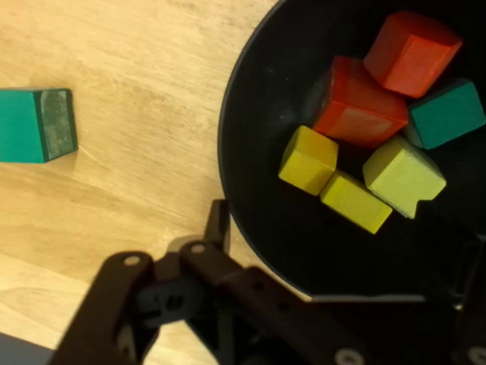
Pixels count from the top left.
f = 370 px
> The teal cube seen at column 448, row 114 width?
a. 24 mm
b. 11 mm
a
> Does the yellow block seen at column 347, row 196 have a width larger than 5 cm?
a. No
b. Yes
a
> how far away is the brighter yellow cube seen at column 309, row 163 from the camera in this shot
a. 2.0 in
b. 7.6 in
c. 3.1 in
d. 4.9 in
b
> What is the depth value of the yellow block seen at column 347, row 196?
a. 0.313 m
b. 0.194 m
b
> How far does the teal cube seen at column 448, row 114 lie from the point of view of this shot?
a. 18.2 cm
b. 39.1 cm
a
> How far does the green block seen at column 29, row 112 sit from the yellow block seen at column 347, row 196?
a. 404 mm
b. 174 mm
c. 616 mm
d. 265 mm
b
